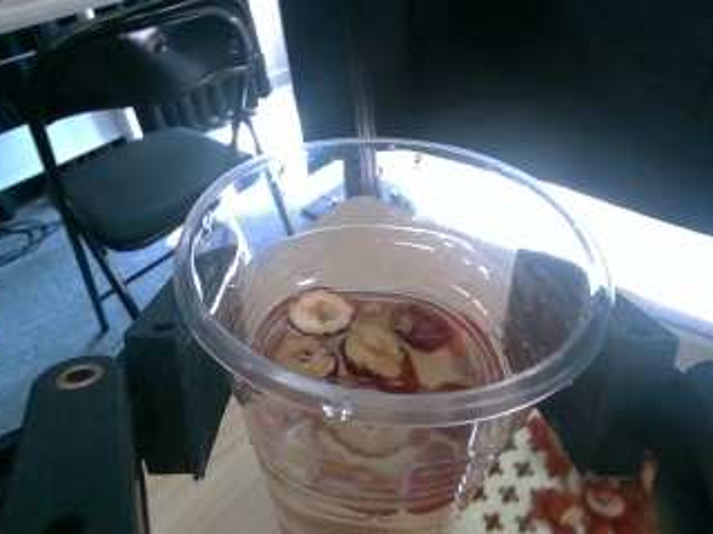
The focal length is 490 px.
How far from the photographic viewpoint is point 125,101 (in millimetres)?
762

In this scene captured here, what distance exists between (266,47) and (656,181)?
1.835 meters

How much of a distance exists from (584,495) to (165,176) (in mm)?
957

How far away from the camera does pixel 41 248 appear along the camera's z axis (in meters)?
1.595

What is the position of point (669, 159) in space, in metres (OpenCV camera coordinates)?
(0.667, -0.231, 1.061)

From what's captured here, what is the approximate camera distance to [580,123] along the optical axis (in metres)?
1.150

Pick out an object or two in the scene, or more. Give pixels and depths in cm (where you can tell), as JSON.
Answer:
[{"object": "strainer", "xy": [529, 490], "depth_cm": 18.4}, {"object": "cup", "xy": [384, 406]}]

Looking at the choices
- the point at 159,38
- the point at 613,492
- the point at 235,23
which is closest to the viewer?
the point at 613,492

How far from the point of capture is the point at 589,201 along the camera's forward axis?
123.1 centimetres

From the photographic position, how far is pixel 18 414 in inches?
42.75

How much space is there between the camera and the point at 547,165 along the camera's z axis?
1.260 m

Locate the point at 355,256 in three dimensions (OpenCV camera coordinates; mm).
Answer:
(-1, -3, 144)

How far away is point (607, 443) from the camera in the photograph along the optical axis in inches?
3.14

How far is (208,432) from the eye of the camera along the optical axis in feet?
0.275

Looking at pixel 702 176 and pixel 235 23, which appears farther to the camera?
pixel 702 176

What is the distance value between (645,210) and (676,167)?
0.119 metres
